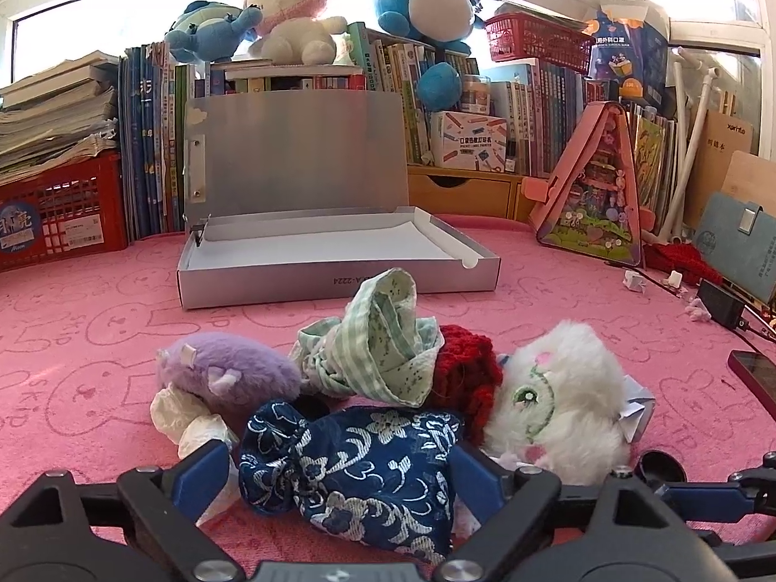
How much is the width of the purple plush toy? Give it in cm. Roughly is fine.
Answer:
approx. 4 cm
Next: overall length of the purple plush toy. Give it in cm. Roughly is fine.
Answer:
approx. 7 cm
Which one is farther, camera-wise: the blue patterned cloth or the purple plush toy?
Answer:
the purple plush toy
